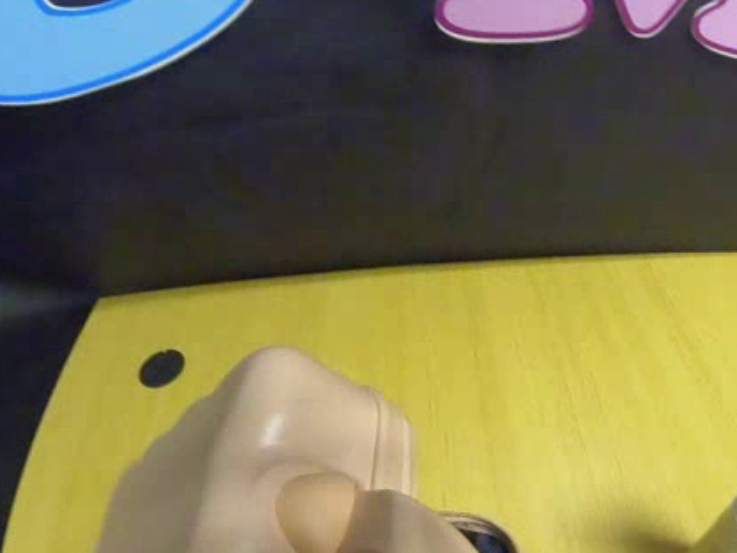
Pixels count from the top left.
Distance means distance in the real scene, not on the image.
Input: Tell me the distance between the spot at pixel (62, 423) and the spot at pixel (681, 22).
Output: 72.6 centimetres
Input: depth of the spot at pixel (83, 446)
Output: 50.7 centimetres
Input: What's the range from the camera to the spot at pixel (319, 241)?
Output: 61.7 centimetres
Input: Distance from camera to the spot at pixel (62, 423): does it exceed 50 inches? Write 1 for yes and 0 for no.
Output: 0
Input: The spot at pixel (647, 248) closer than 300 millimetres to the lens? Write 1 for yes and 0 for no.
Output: 0
